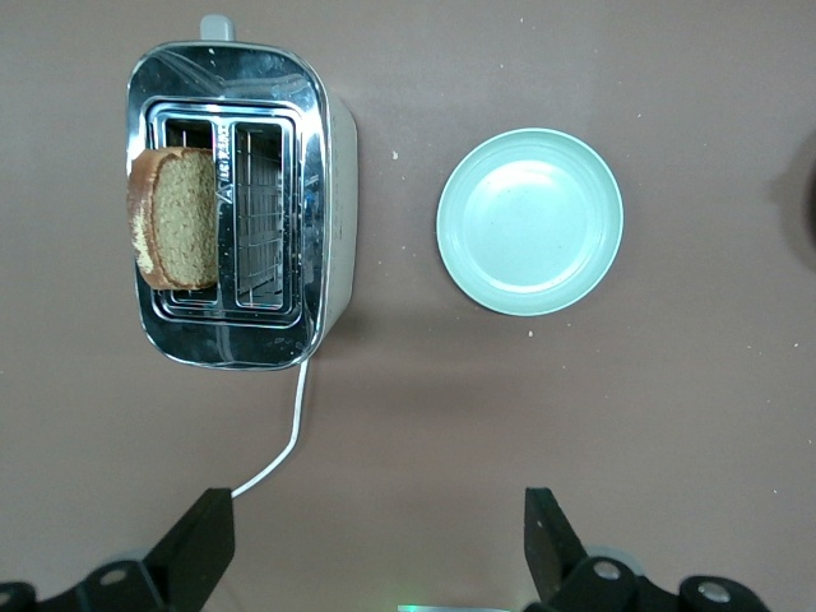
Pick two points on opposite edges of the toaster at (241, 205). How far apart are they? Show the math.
Actual size ≈ 24.3 cm
Edges: (241, 43), (241, 369)
Size in pixels = 369 − 43 = 326 px
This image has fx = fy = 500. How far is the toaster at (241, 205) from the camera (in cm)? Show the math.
Distance from the camera = focal length × actual size / size in pixels = 500 × 24.3 / 326 = 37.3 cm
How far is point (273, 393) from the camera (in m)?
0.600
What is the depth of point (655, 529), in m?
0.629
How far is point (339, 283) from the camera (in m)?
0.465
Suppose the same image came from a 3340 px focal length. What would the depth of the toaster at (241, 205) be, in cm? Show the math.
Distance from the camera = focal length × actual size / size in pixels = 3340 × 24.3 / 326 = 249.0 cm
